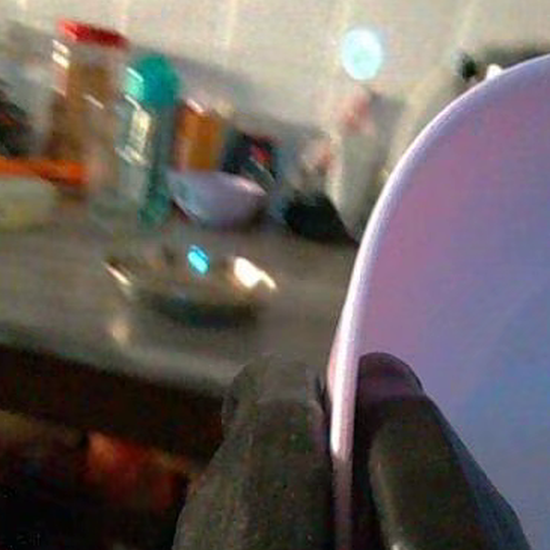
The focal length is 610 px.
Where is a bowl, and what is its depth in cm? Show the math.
Location: (213, 198)
Opposite edges: (175, 199), (265, 199)
Apparent size = 265 − 175 = 90 px
Real size ≈ 13.8 cm
Distance from the camera = focal length × real size / apparent size = 610 × 13.8 / 90 = 93.5 cm
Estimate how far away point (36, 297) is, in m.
0.497
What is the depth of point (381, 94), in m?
1.006
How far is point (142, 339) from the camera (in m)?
0.459
